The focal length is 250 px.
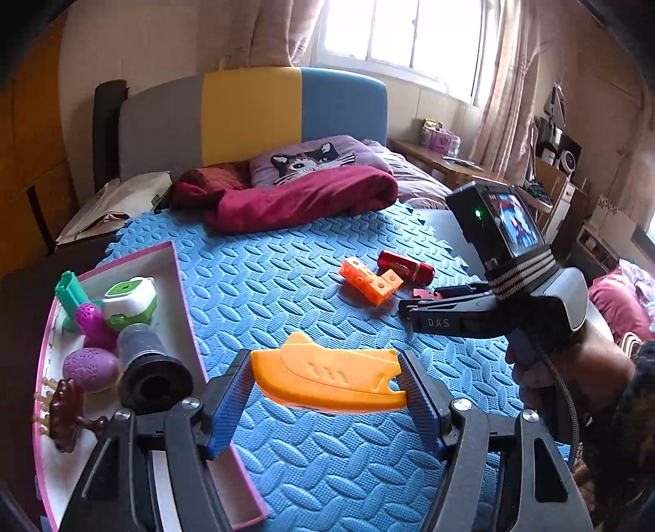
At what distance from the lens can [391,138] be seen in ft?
3.938

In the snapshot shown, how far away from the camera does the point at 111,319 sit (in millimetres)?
160

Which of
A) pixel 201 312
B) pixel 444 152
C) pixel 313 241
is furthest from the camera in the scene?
pixel 444 152

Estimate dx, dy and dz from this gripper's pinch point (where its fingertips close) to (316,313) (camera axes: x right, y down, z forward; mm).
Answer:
(-9, -6, 121)

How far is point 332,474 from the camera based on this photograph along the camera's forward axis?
0.458 feet

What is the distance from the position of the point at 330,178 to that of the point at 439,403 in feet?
1.339

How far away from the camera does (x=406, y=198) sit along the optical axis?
58.9 centimetres

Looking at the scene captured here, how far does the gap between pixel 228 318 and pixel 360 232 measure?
0.782ft

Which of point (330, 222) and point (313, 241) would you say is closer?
point (313, 241)

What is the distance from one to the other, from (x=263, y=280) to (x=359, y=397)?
21.1 centimetres

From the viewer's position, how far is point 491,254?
0.131 m

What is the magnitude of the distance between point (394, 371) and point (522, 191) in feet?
6.087

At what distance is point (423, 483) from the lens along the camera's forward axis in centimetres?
13.3

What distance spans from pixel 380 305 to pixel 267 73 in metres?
0.951

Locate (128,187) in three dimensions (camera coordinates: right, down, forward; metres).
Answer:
(-0.580, -0.290, 0.530)

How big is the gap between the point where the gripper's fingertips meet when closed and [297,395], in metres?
0.042

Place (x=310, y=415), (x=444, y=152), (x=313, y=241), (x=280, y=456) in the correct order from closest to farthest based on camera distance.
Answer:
(x=280, y=456)
(x=310, y=415)
(x=313, y=241)
(x=444, y=152)

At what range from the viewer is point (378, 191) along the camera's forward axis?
0.388 metres

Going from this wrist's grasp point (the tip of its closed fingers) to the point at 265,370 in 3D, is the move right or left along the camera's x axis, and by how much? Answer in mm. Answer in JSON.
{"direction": "left", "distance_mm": 24}

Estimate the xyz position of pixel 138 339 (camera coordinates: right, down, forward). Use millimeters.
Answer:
(-142, 41, 150)

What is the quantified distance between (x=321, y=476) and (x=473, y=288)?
225 mm

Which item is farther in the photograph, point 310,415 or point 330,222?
point 330,222

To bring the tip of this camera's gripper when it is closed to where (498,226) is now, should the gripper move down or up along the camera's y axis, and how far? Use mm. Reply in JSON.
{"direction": "up", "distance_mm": 71}

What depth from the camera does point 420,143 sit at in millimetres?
1239

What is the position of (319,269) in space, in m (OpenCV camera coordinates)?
(-0.007, -0.020, 0.304)

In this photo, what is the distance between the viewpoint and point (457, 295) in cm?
25.1

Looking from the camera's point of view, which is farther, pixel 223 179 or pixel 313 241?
pixel 223 179
